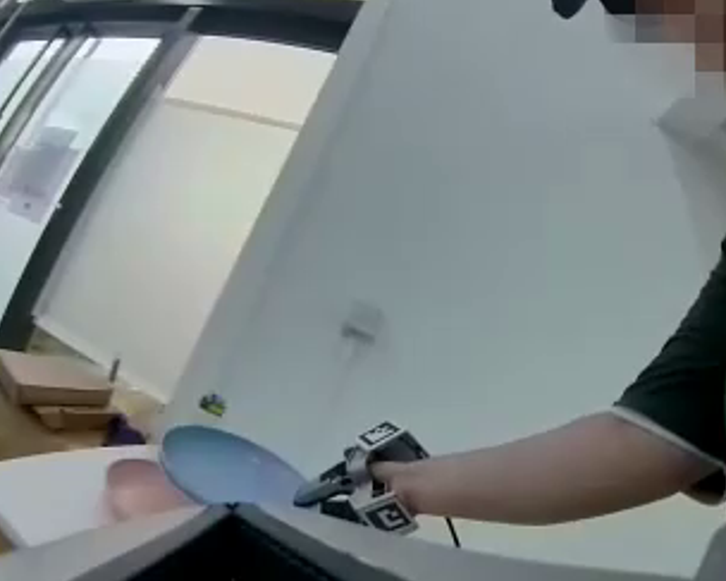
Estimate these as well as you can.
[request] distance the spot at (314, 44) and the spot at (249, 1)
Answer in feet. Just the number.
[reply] 1.3
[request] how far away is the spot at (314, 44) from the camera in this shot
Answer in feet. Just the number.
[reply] 5.0
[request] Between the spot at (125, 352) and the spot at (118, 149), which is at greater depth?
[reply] spot at (118, 149)
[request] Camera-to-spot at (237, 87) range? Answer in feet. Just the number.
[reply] 4.9
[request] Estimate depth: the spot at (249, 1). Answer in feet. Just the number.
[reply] 4.8
